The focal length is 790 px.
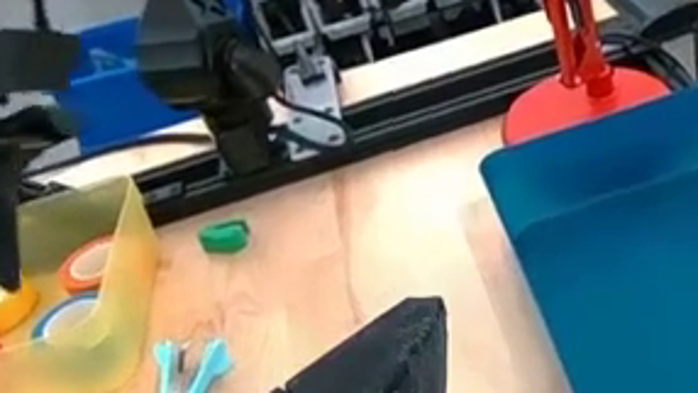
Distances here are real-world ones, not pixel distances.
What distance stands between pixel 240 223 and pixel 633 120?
1.078ft

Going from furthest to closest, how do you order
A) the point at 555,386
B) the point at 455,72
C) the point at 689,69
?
the point at 455,72 → the point at 689,69 → the point at 555,386

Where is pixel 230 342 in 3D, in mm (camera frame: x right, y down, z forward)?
(-80, 104, 594)

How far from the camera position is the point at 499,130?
2.305ft

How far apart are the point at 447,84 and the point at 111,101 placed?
180.5 centimetres

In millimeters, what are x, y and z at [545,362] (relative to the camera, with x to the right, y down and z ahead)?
(121, 102, 477)

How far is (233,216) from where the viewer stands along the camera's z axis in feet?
2.395

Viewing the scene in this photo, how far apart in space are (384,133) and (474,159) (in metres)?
0.094

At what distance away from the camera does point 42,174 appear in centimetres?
84.4

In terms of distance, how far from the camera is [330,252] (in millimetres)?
640

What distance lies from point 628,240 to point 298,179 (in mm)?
320

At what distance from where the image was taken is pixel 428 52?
0.861 meters

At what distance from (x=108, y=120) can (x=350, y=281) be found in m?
1.966

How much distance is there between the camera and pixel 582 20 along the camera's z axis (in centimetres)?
58.4

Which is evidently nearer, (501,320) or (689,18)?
(501,320)

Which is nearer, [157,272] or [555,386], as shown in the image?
[555,386]

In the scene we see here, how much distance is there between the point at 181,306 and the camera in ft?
2.127

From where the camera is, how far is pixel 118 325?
0.587 m

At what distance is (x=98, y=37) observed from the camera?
271.7 centimetres

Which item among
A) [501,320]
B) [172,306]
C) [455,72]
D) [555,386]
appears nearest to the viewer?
[555,386]

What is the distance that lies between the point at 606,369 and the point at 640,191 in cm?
17.3

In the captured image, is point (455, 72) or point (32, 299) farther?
point (455, 72)

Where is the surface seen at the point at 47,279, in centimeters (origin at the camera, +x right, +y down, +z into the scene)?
(-24.3, 6.8, 72.1)
